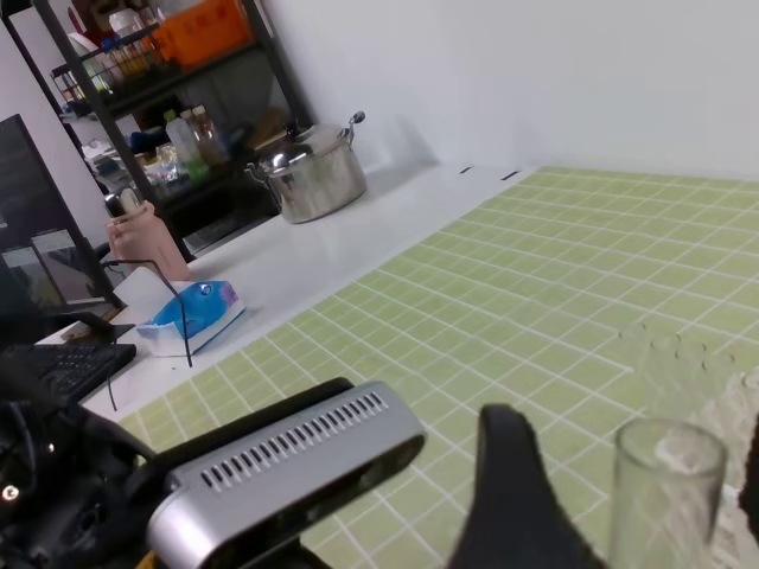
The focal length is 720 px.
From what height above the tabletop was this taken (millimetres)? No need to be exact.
Approx. 378 mm
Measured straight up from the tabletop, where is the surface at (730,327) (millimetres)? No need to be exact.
Approx. 0 mm
